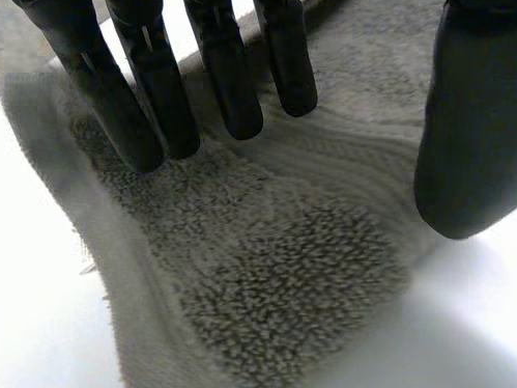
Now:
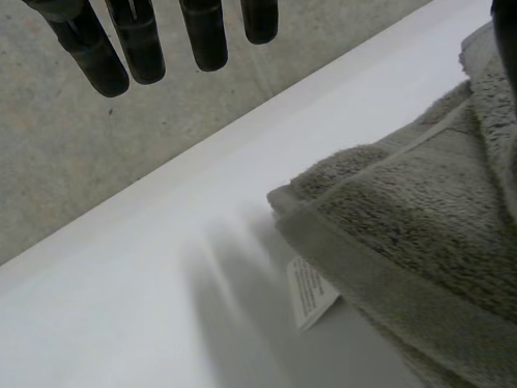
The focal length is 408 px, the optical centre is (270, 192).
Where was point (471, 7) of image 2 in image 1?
out of view
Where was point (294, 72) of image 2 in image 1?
out of view
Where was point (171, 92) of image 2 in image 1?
out of view
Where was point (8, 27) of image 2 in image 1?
out of view
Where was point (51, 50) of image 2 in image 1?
out of view
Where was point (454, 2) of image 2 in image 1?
out of view
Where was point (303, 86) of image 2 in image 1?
out of view
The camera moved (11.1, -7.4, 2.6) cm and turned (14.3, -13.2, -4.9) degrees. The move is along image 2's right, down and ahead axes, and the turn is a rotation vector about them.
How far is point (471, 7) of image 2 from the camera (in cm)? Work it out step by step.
Match in image 1: out of view, so can't triangulate
Depth by eye ≈ 48.8 cm
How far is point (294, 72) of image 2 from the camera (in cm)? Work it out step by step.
Match in image 1: out of view, so can't triangulate
Depth by eye ≈ 61.4 cm
